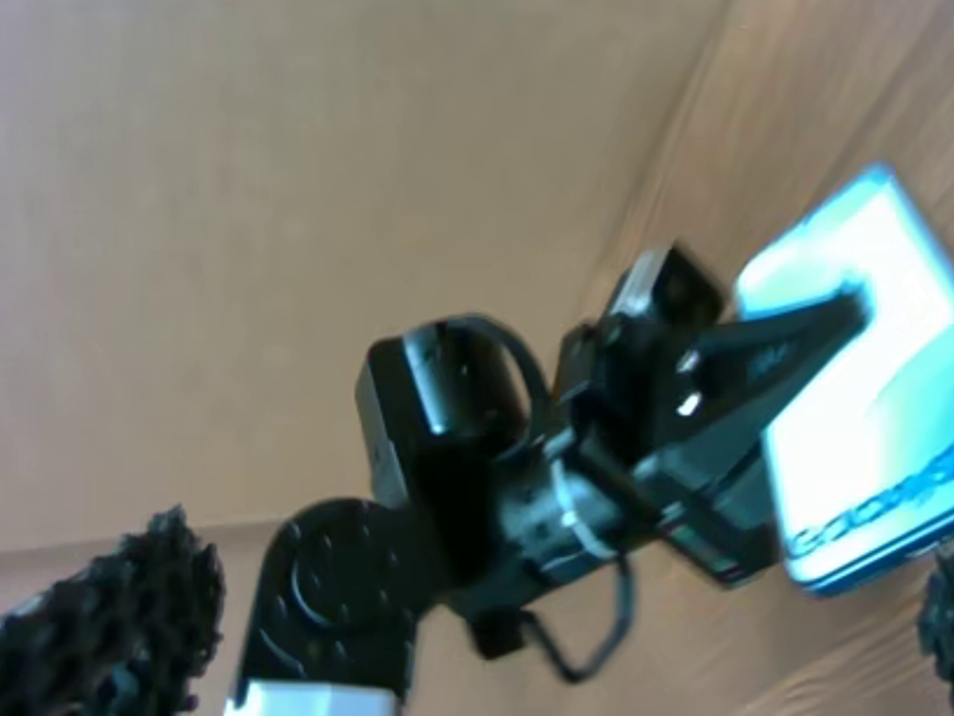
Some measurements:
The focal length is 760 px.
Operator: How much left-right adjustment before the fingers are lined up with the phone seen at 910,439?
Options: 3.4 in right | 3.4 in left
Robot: 3.4 in right
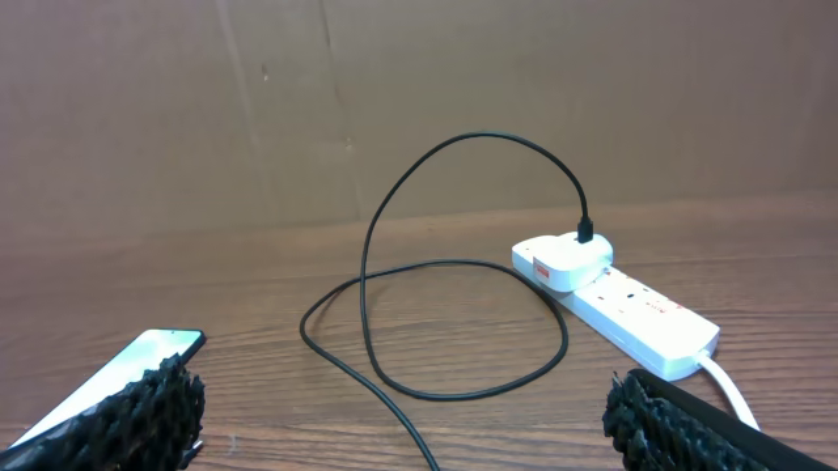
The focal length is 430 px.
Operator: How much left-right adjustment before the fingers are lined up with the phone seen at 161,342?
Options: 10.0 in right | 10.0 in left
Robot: 10.0 in left
